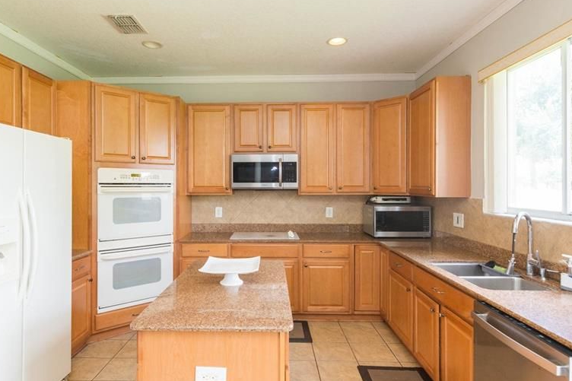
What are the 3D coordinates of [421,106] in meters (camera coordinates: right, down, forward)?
(1.22, -0.77, 3.09)

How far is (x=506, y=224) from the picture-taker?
246 centimetres

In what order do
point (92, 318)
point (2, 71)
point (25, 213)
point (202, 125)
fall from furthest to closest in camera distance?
1. point (202, 125)
2. point (92, 318)
3. point (2, 71)
4. point (25, 213)

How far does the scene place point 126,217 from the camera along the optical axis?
2943mm

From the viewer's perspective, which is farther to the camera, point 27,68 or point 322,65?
point 322,65

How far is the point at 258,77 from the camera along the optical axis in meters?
3.83

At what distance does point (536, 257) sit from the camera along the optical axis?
2.13 m

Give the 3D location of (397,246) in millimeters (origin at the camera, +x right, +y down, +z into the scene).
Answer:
(1012, 510, 3137)

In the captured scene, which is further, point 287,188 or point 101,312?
point 287,188

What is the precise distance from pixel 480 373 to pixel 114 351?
8.68ft

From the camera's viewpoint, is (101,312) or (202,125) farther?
(202,125)

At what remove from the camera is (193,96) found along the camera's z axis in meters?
3.80

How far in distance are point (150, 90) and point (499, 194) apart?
3.64 meters

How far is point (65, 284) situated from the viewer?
2.17 meters

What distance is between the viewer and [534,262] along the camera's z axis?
2124 millimetres

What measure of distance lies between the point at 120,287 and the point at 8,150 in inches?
66.5

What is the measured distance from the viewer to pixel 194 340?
4.45ft

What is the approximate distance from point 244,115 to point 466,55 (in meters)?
2.12

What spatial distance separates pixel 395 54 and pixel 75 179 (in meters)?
3.25

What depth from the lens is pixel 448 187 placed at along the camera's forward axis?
2.89 m

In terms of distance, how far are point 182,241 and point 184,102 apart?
1583 millimetres

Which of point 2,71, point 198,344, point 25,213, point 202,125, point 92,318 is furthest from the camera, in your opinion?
point 202,125

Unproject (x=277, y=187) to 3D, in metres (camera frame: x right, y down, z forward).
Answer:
(-0.11, -0.04, 3.55)
